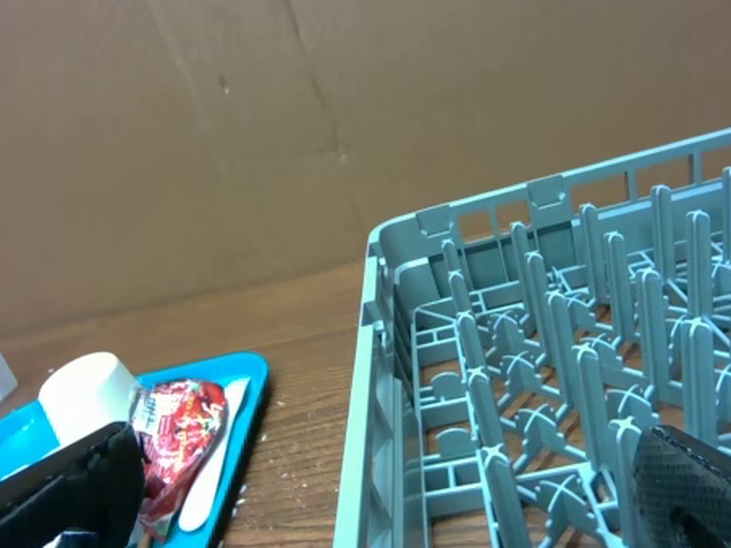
### How long is a straight line from the fingertips to the red wrapper, in cm? Round it.
approximately 34 centimeters

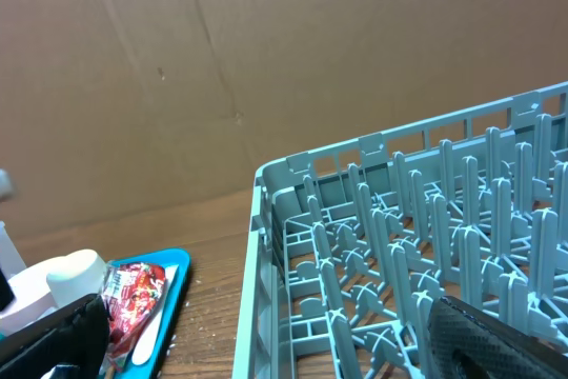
### How long is a straight line from the fingertips to the small red snack wrapper, in cm? Round it.
approximately 34 centimeters

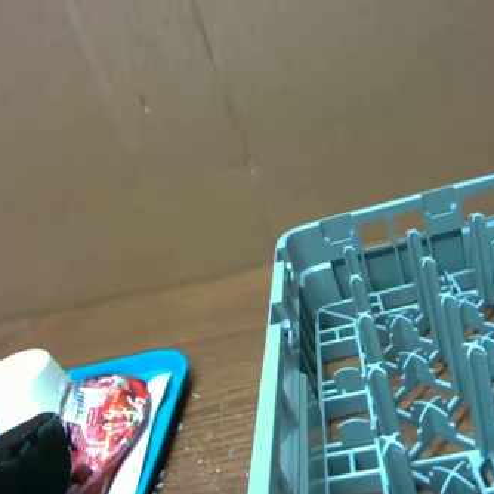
### How long is a straight line from the fingertips to the red snack wrapper, in cm? Round it.
approximately 35 centimeters

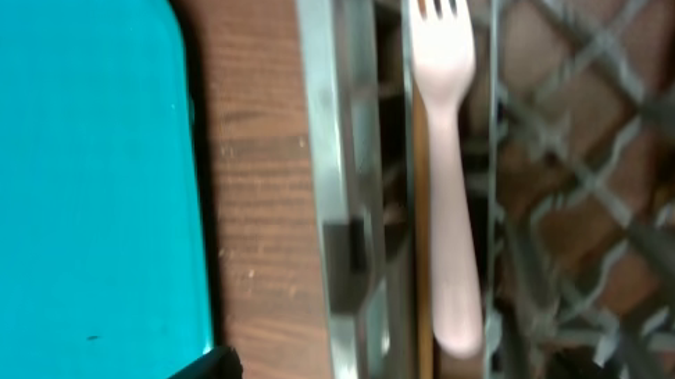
### How long is a straight line from the fingertips to the fork, in cm? Round it.
approximately 12 centimeters

